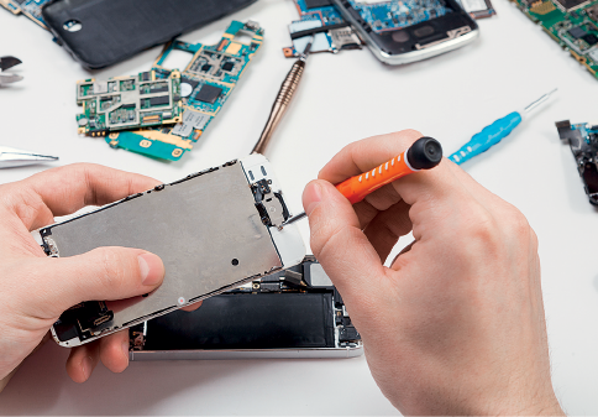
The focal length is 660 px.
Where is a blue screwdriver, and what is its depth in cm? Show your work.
Location: (496, 133)
Edges: (452, 161), (555, 90)
Size in pixels = √((555 − 452)² + (161 − 90)²) = 125 px
Actual size ≈ 7.2 cm
Distance from the camera = focal length × actual size / size in pixels = 660 × 7.2 / 125 = 38.0 cm
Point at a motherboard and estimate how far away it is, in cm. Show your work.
Location: (182, 85)
Edges: (90, 135), (261, 41)
Size in pixels = √((261 − 90)² + (135 − 41)²) = 195 px
Actual size ≈ 11.7 cm
Distance from the camera = focal length × actual size / size in pixels = 660 × 11.7 / 195 = 39.6 cm
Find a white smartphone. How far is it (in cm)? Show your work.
Location: (185, 239)
Edges: (52, 328), (284, 202)
Size in pixels = √((284 − 52)² + (328 − 202)²) = 264 px
Actual size ≈ 12.1 cm
Distance from the camera = focal length × actual size / size in pixels = 660 × 12.1 / 264 = 30.2 cm
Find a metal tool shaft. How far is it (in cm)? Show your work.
Location: (281, 104)
Edges: (257, 152), (302, 60)
Size in pixels = √((302 − 257)² + (152 − 60)²) = 102 px
Actual size ≈ 6.1 cm
Distance from the camera = focal length × actual size / size in pixels = 660 × 6.1 / 102 = 39.5 cm
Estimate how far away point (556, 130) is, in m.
0.39
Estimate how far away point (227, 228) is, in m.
0.30
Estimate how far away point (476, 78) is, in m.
0.41
